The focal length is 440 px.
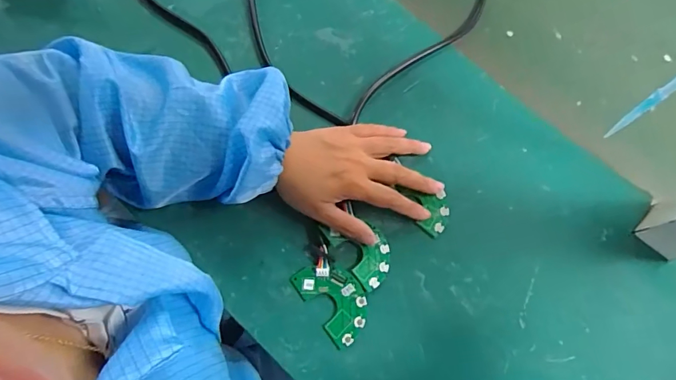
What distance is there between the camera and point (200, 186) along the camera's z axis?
373mm

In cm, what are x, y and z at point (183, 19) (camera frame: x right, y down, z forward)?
(-15.8, -17.5, 44.9)

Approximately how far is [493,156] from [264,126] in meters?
0.233

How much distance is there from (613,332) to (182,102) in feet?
1.366

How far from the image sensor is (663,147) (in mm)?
469

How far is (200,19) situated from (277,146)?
0.200 metres

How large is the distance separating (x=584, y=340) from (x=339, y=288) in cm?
22.1

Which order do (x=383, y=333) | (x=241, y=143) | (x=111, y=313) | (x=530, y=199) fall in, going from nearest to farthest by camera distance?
(x=111, y=313)
(x=241, y=143)
(x=383, y=333)
(x=530, y=199)

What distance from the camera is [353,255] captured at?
0.385 m

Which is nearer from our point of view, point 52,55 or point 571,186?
point 52,55

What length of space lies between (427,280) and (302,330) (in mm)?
118

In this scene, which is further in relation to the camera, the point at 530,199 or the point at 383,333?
the point at 530,199

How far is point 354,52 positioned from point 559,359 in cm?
34.7

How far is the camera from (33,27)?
426 mm

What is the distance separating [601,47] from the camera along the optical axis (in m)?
0.504

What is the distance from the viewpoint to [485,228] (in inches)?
16.13

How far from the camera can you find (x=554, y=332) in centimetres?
38.8

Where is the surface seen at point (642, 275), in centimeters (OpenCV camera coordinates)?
(28.1, 7.9, 40.5)

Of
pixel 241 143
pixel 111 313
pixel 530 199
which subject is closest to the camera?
pixel 111 313

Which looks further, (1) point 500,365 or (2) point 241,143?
(1) point 500,365

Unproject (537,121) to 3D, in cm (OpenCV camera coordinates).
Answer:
(20.6, -7.0, 45.1)

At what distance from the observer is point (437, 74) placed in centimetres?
45.0

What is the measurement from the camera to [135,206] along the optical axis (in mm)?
379
